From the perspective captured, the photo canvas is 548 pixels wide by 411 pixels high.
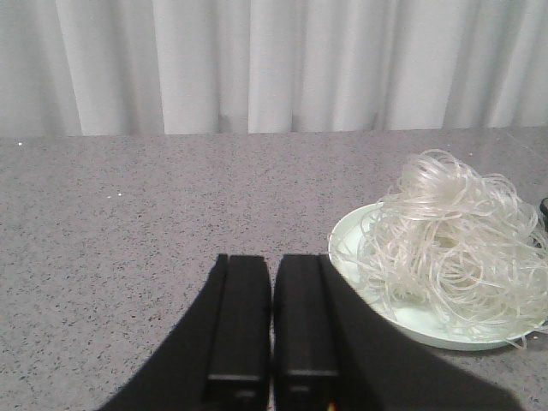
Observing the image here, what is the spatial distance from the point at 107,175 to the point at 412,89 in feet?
1.553

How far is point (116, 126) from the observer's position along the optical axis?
65.0 centimetres

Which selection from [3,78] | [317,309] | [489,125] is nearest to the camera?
[317,309]

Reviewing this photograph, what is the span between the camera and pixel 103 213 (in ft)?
1.507

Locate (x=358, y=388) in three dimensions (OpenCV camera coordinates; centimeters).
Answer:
(1.3, 3.2, 6.7)

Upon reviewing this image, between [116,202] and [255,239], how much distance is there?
0.569 ft

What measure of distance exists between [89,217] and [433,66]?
0.528m

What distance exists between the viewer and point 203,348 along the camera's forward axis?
0.074 m

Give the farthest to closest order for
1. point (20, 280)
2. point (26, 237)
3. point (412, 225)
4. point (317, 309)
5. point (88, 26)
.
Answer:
point (88, 26), point (26, 237), point (20, 280), point (412, 225), point (317, 309)

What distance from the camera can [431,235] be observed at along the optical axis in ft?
1.069

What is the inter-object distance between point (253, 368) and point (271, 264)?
32.0 centimetres

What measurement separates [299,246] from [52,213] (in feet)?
0.885

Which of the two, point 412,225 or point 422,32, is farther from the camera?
point 422,32

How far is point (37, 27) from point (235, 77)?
0.933 feet

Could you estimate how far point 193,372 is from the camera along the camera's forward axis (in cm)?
6.8

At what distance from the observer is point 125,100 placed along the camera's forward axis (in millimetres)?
645

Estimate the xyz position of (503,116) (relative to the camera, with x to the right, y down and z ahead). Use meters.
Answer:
(0.377, -0.115, 0.700)

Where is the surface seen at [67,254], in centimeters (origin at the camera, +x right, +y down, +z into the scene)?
(-19.5, 6.4, 39.8)

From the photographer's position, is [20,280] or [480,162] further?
[480,162]

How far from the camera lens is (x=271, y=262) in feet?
1.285

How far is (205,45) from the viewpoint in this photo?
1.979 feet

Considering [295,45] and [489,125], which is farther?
[489,125]

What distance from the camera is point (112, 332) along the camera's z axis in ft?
1.047
